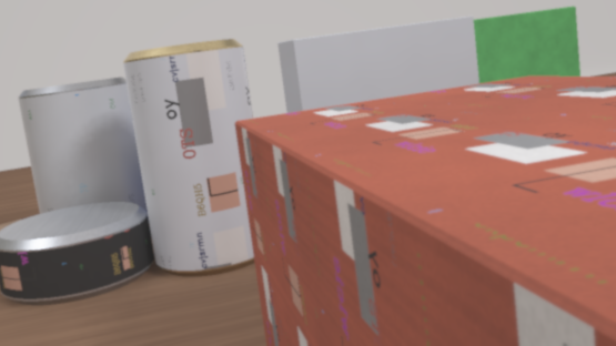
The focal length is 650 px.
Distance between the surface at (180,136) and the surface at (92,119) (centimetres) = 10.9
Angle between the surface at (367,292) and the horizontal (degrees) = 90
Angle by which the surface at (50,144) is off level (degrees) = 90
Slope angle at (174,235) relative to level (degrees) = 90
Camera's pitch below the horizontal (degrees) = 11
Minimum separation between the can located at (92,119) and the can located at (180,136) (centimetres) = 5.2
